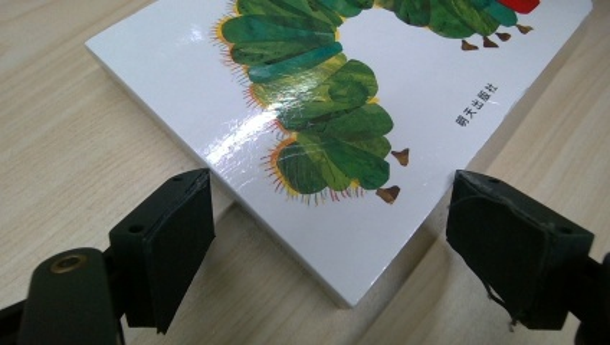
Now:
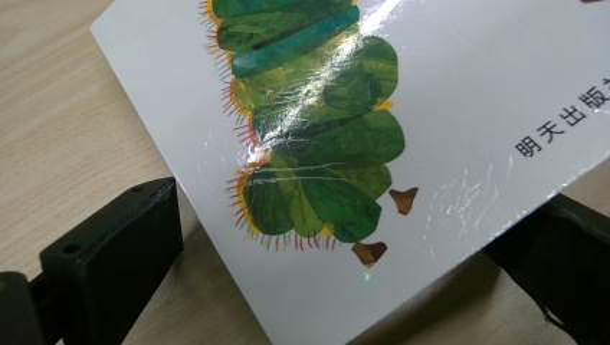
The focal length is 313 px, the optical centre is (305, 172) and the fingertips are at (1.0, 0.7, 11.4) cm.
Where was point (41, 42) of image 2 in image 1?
[34, 55]
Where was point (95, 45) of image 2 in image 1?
[92, 53]
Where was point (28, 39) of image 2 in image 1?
[19, 54]
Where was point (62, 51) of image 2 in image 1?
[59, 61]
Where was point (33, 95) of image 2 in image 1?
[38, 103]
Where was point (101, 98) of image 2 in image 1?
[109, 98]
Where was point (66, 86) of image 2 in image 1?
[71, 92]
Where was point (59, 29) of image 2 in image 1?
[51, 42]
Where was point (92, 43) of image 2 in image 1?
[89, 52]
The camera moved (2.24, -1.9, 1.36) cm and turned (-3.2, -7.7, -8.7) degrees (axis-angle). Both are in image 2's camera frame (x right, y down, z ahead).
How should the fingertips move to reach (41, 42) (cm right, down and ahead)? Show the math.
Match in image 1: (34, 55)
Lens distortion: small
Without the rotation = (34, 55) rotated by (3.2, 7.7, 8.7) degrees = (114, 13)
Parallax in x = 114 - 41 = 73 px
Pixels from centre = 114 - 305 = -191 px
Depth = (focal length · move right - pixels from centre · move ahead) / parallax = (313 · 2.24 - (-191) · 1.36) / 73 = (701.12 - (-259.76)) / 73 = 960.88 / 73 = 13.2 cm
Right of the camera = (x - centre x) · depth / focal length = (41 - 305) · 13.2 / 313 = -11.1 cm
Down from the camera = (y - centre y) · depth / focal length = (42 - 172) · 13.2 / 313 = -5.5 cm
From the fingertips = (right, down, depth) - fingertips = (-11.1, -5.5, 13.2) - (1.0, 0.7, 11.4) = (-12.1, -6.2, 1.8) cm
Between the fingers? no
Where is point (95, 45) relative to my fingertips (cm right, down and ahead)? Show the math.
Match in image 1: (92, 53)
Lens distortion: small
Without the rotation = (92, 53) rotated by (3.2, 7.7, 8.7) degrees = (164, 16)
Parallax in x = 164 - 95 = 69 px
Pixels from centre = 164 - 305 = -141 px
Depth = (focal length · move right - pixels from centre · move ahead) / parallax = (313 · 2.24 - (-141) · 1.36) / 69 = (701.12 - (-191.76)) / 69 = 892.88 / 69 = 12.9 cm
Right of the camera = (x - centre x) · depth / focal length = (95 - 305) · 12.9 / 313 = -8.7 cm
Down from the camera = (y - centre y) · depth / focal length = (45 - 172) · 12.9 / 313 = -5.2 cm
From the fingertips = (right, down, depth) - fingertips = (-8.7, -5.2, 12.9) - (1.0, 0.7, 11.4) = (-9.7, -5.9, 1.5) cm
Between the fingers? no
